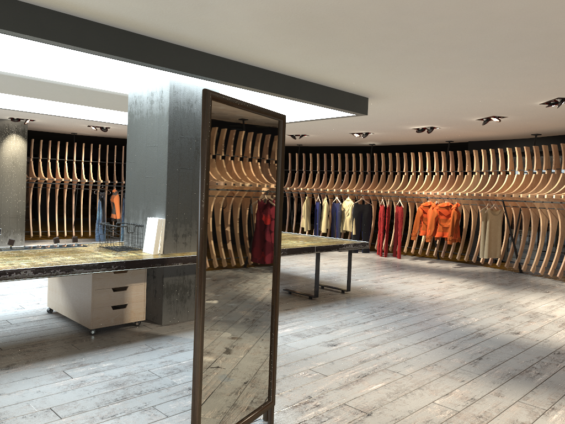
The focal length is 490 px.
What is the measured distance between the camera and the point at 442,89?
6.07 metres

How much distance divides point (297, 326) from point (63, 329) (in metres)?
2.34

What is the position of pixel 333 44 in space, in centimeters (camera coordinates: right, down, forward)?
(46, -144, 444)

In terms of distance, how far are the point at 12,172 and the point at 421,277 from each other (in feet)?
29.1

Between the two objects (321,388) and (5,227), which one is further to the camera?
(5,227)

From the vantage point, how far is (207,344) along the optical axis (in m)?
2.40

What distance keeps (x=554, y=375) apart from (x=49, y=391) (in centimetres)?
390

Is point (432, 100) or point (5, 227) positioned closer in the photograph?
point (432, 100)

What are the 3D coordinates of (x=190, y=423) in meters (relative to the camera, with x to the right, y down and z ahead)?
(-0.56, 1.33, 2.97)

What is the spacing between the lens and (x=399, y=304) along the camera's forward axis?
6.47 m

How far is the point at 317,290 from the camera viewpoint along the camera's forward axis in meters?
6.55

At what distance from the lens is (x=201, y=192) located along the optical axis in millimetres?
2298

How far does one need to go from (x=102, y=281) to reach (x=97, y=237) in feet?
27.2

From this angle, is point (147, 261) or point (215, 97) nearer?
point (215, 97)

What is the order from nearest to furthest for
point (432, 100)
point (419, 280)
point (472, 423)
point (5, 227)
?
point (472, 423) → point (432, 100) → point (419, 280) → point (5, 227)

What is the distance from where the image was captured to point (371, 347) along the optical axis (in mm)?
4589

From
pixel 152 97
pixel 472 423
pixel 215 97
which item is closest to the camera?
pixel 215 97

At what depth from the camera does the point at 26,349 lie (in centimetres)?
417

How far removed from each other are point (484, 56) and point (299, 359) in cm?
327

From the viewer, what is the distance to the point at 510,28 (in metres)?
3.84

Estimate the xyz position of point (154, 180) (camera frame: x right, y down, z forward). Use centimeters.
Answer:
(-136, -25, 520)

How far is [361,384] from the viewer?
3.68m

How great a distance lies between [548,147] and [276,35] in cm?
820
